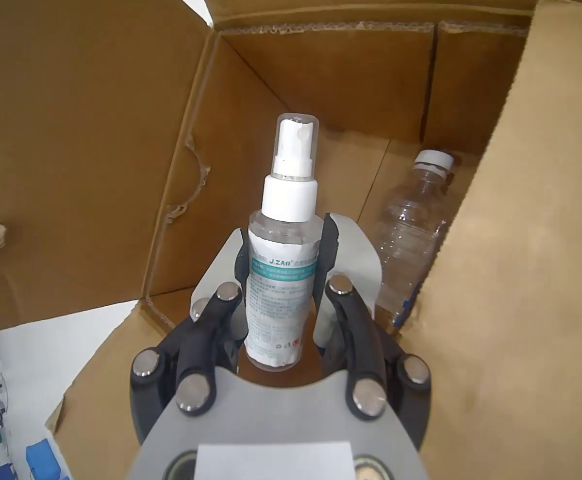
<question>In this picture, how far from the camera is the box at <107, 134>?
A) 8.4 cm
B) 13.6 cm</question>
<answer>B)</answer>
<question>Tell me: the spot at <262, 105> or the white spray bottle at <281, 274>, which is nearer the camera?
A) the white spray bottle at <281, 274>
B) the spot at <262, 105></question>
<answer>A)</answer>
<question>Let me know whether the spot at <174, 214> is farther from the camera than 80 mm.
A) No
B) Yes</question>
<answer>B)</answer>
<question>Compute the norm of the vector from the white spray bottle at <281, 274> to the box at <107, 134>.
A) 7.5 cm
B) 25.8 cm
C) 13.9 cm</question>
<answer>C)</answer>
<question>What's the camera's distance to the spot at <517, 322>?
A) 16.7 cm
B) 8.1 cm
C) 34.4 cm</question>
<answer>B)</answer>
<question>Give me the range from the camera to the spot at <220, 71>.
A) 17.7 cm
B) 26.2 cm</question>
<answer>A)</answer>
